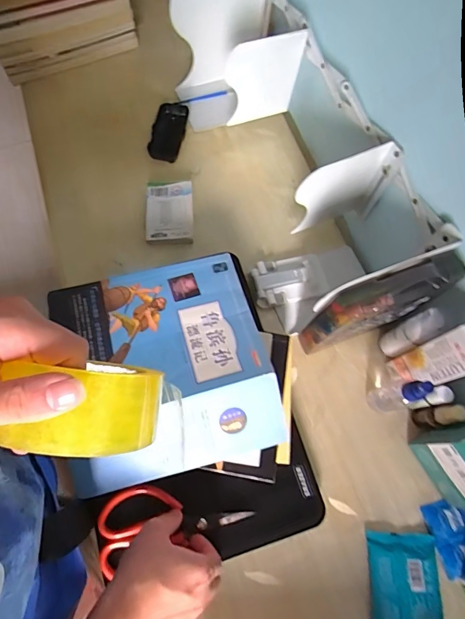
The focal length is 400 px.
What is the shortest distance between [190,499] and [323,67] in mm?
567

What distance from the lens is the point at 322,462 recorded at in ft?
1.719

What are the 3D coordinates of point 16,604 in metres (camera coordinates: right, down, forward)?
(-0.135, 0.184, 0.256)

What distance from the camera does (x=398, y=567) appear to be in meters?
0.485

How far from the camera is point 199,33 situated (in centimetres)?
62.3

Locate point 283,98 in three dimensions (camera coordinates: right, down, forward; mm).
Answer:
(79, -332, 623)

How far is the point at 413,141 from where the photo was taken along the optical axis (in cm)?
195.3

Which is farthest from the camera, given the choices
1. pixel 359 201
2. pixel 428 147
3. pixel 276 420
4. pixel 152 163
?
pixel 428 147

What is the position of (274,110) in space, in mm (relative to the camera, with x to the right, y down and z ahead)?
(68, -324, 643)

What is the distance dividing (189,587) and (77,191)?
540 mm

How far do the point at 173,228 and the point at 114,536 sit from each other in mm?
396

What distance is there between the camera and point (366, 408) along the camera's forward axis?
1.793ft

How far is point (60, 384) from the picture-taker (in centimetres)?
19.3

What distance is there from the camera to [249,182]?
0.648 meters

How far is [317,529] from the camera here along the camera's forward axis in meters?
0.489

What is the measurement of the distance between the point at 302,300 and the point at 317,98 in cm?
32.0

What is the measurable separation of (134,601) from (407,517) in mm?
337

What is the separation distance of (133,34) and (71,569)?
2.600 ft

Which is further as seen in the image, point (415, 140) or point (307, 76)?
point (415, 140)

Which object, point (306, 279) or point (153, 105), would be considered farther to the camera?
point (153, 105)

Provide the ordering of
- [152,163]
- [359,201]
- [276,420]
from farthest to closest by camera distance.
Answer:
[152,163] > [359,201] > [276,420]

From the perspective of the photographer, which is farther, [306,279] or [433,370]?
[306,279]

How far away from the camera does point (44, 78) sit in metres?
0.675
